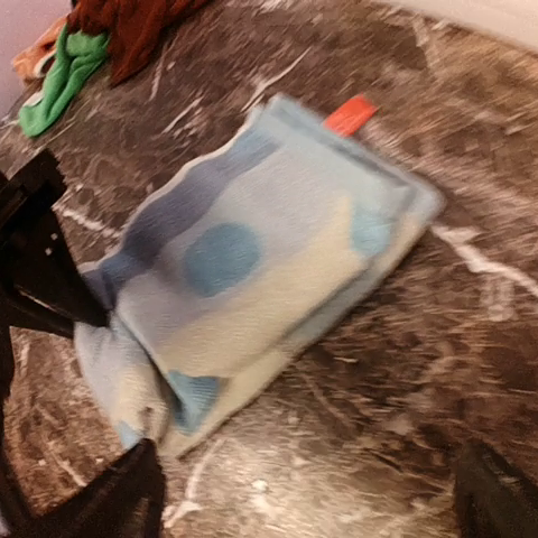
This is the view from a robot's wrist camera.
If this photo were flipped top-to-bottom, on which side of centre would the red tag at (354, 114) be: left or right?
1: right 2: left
1: right

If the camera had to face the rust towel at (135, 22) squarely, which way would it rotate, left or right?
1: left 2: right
1: left

